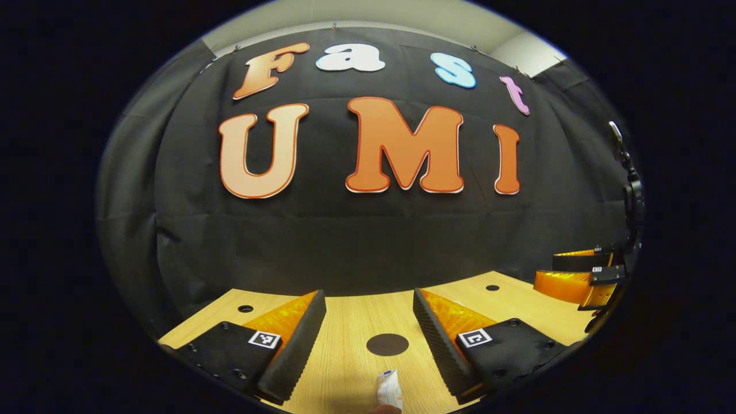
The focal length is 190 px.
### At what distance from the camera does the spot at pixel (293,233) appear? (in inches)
About 18 in.

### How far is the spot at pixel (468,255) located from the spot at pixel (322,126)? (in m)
About 0.64 m.

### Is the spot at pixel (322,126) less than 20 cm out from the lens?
No.

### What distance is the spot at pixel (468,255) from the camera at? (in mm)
About 561 mm.

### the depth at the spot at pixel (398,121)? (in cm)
About 42 cm.

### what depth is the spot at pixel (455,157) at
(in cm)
About 47 cm.

